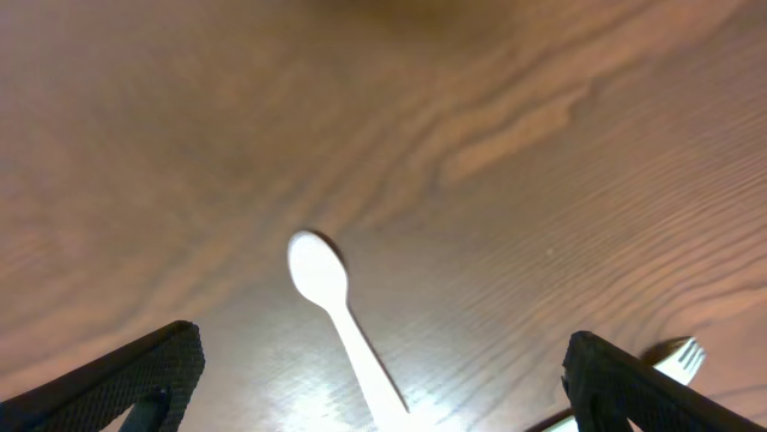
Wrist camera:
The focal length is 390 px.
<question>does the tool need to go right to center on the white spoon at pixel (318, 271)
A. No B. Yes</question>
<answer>A.</answer>
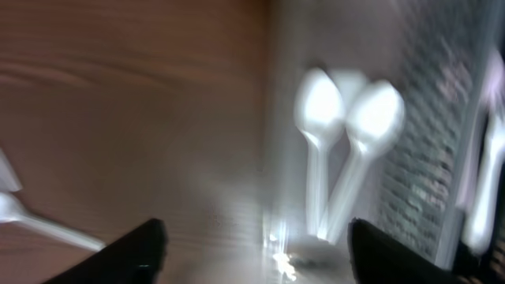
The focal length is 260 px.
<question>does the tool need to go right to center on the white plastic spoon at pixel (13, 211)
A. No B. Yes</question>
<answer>A.</answer>
